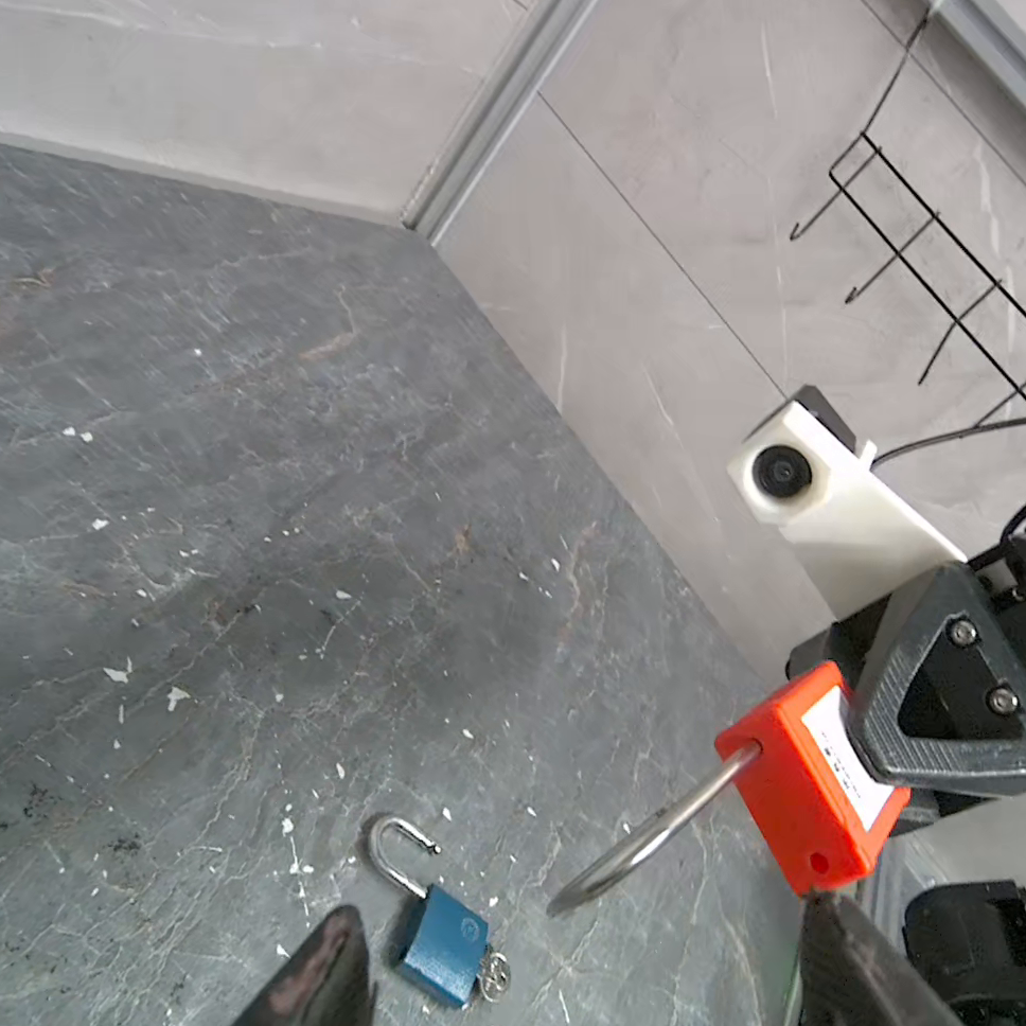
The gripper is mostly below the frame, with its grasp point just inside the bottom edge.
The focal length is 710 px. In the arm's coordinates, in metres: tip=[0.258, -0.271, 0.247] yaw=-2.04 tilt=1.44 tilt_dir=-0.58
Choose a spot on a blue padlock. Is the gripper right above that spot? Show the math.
Blue padlock: pixel (441, 949)
Spot straight below the gripper: below the picture
Error right in the picture ~ 0.089 m
Error up in the picture ~ 0.110 m
Picture right, in the arm's axes = (cos(yaw), sin(yaw)) = (cos(-2.04), sin(-2.04)) = (-0.452, -0.892)
Picture up, in the arm's axes = (-sin(yaw), cos(yaw)) = (0.892, -0.452)
Move = error right * picture right + error up * picture up = 0.089 * (-0.452, -0.892) + 0.110 * (0.892, -0.452) = (0.058, -0.129) m
Goal = tip + move = (0.258, -0.271) + (0.058, -0.129) = (0.316, -0.400) m
Distance to move = sqrt(0.058**2 + (-0.129)**2) = 0.141 m
Lined up (within 0.02 m)? 0.141 >= 0.02, so no
